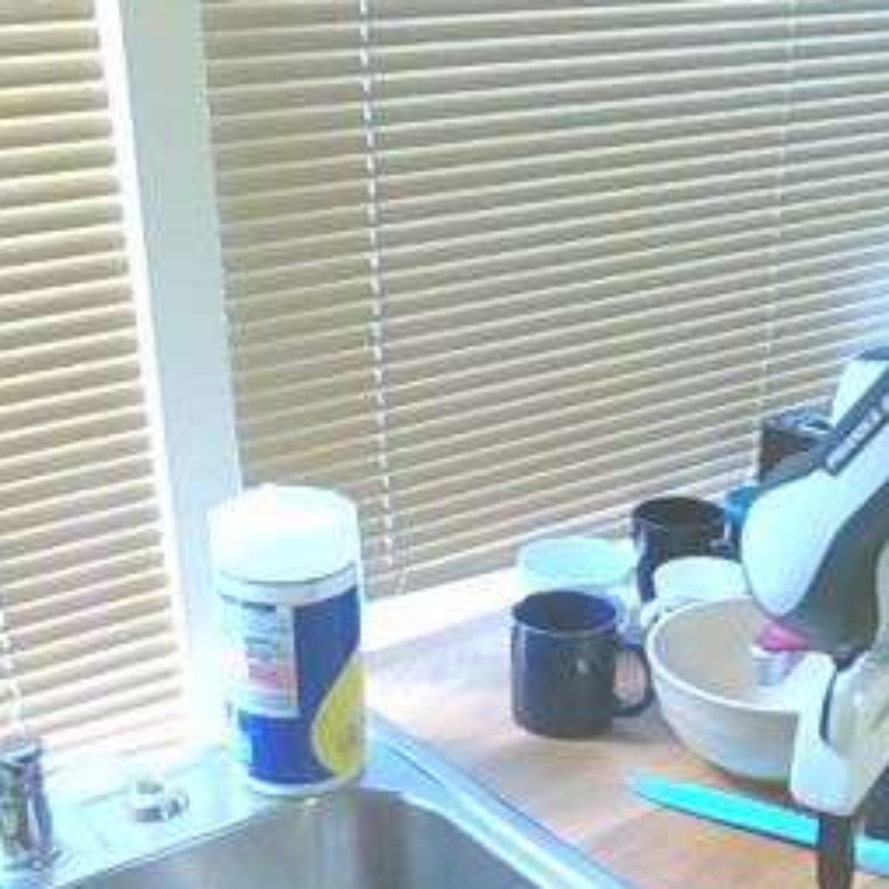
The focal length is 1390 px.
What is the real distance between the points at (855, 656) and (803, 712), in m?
0.04
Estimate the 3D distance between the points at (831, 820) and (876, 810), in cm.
11.0
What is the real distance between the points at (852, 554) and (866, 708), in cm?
16.8
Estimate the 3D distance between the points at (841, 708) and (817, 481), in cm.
17.4
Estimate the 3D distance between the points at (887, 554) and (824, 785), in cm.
19.0
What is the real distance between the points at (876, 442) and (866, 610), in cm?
9.7
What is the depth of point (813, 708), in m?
0.79
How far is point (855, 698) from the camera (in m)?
0.78
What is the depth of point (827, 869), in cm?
86.8
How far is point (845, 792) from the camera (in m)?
0.79
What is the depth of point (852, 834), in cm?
84.4
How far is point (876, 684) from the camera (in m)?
0.80
